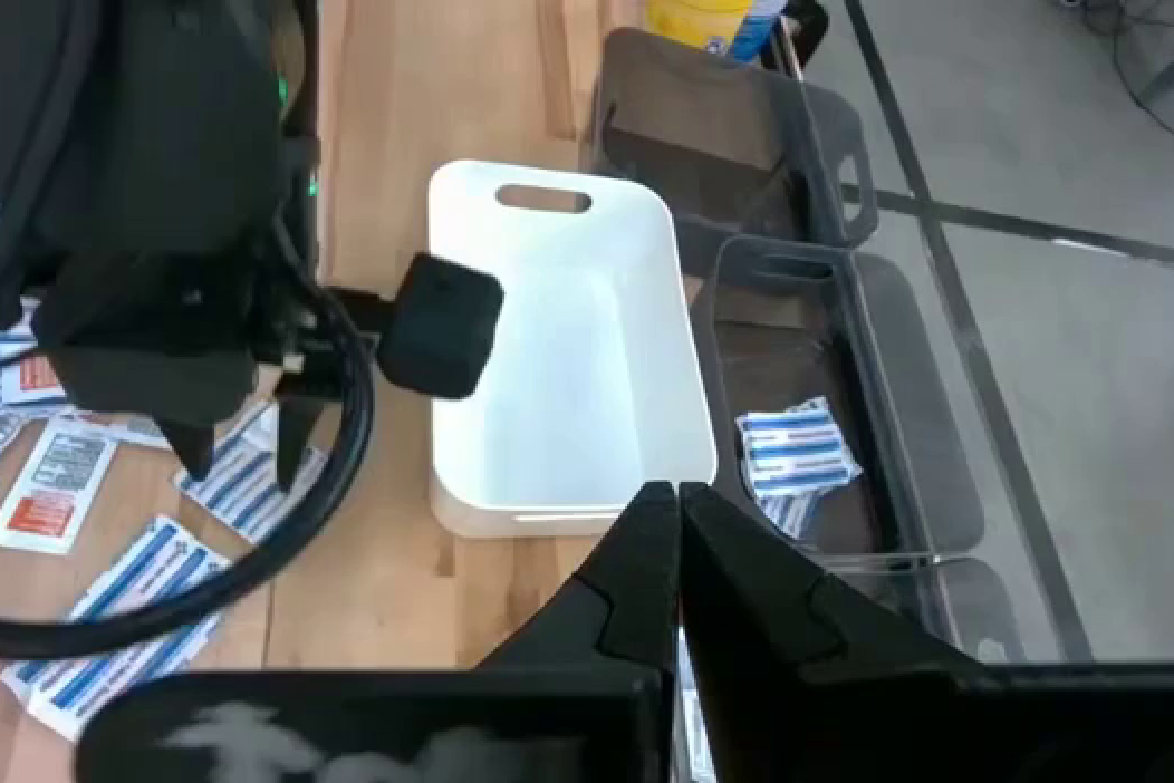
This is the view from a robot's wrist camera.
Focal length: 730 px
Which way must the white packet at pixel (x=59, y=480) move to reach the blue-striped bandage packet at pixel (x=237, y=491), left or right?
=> Right
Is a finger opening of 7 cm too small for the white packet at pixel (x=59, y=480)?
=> No
